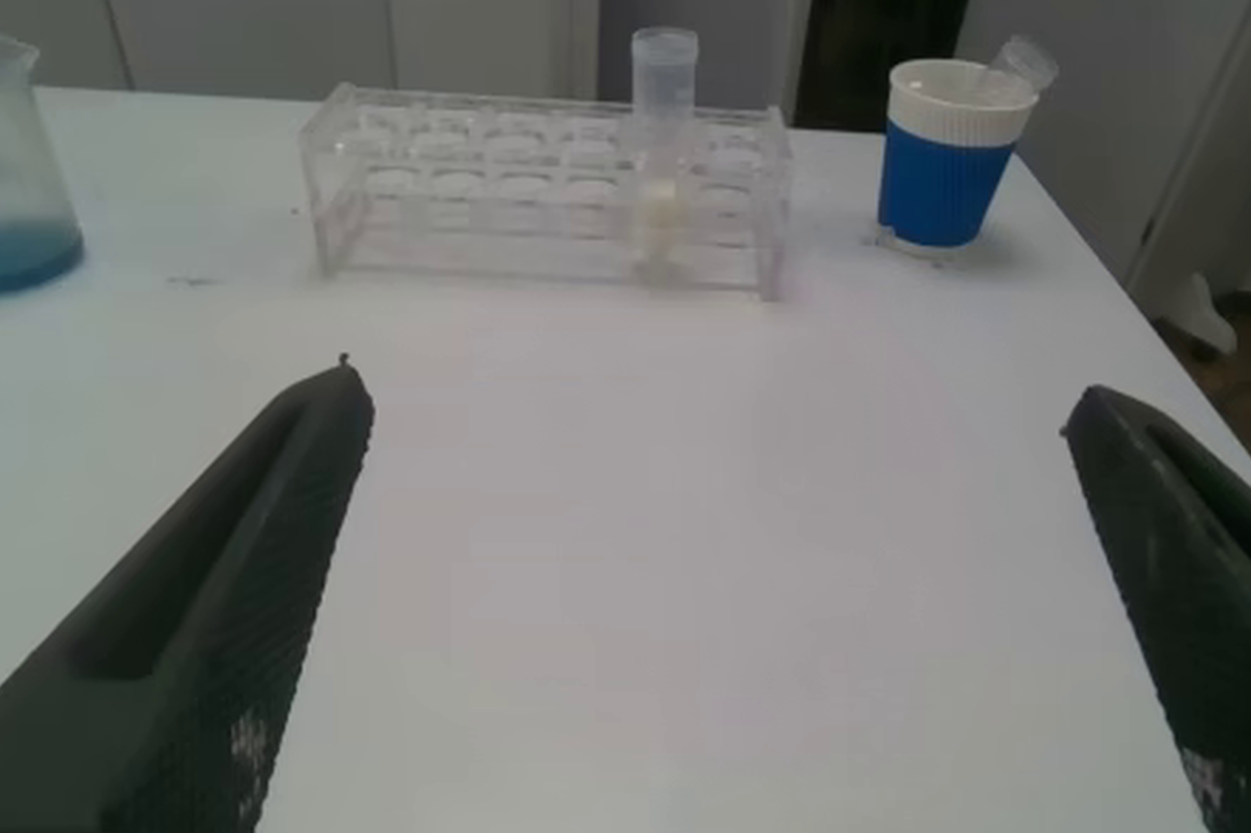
**Question:** Can the hand, opened 0.2 meters, get around the blue-and-white paper cup? Write 1 for yes and 0 for no.
**Answer:** 1

**Question:** How long is the blue-and-white paper cup in reality? [metres]
**Answer:** 0.101 meters

